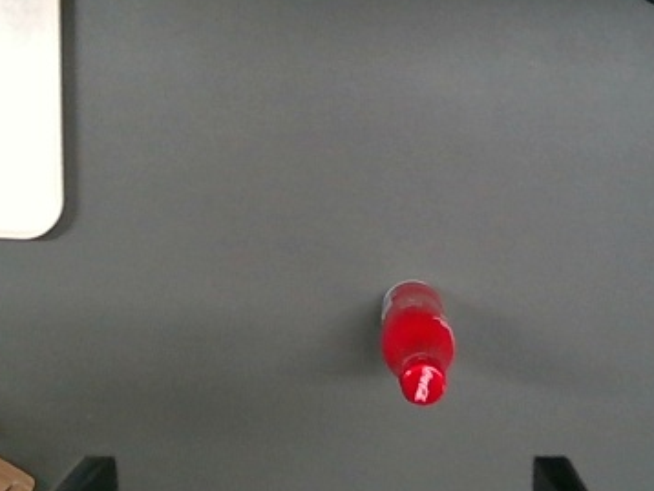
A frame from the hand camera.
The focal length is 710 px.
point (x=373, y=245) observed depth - 604 millimetres
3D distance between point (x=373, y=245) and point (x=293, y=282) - 76 millimetres
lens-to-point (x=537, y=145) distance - 581 millimetres
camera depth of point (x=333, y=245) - 606 millimetres
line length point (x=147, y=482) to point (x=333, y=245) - 279 millimetres
